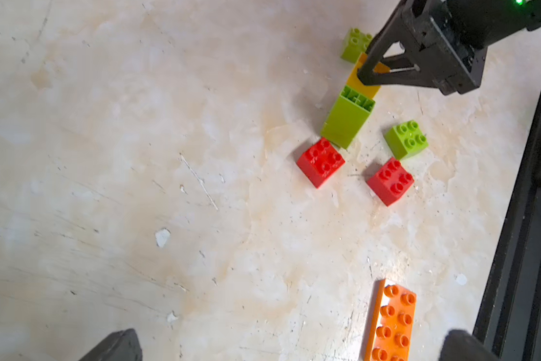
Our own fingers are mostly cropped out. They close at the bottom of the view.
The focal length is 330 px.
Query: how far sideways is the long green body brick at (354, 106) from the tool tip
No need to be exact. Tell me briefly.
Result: Maybe 6 centimetres to the right.
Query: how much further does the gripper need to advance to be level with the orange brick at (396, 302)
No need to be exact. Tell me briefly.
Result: 13 centimetres.
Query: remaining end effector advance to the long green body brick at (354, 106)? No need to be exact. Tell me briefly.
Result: I'd say 22 centimetres.
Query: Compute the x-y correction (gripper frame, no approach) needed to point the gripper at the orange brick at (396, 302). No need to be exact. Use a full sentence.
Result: It's 9 centimetres to the right and 13 centimetres down in the gripper's frame.
